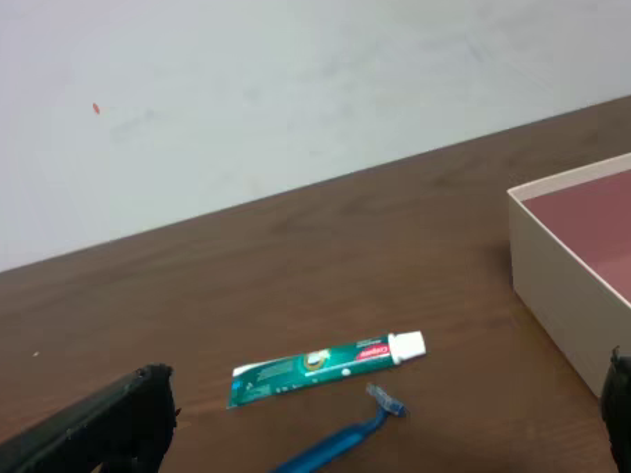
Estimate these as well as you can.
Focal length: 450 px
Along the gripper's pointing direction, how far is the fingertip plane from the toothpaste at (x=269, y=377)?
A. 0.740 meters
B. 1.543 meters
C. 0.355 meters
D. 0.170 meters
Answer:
D
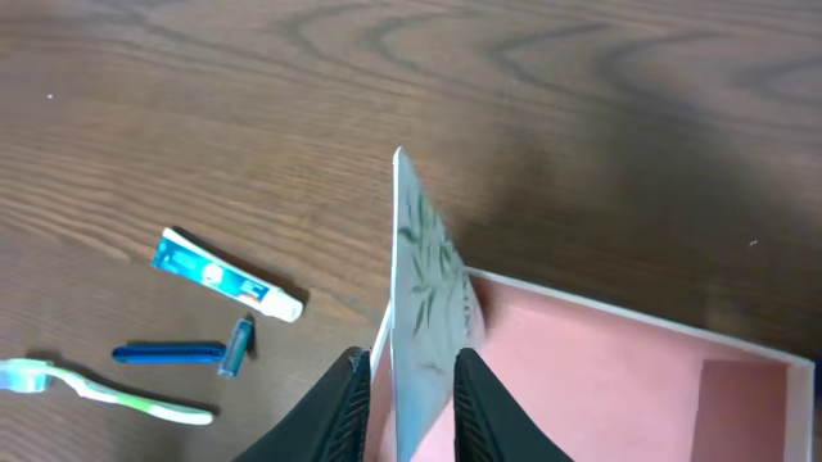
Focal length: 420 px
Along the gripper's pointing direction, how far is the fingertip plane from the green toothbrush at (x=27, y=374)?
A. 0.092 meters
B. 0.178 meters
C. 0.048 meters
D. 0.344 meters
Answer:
B
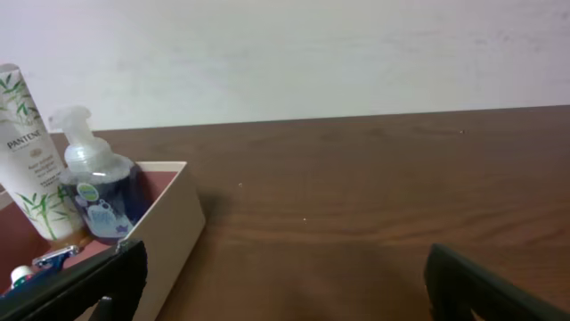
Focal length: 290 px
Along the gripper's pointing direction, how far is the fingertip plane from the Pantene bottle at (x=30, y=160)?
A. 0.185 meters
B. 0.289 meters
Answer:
A
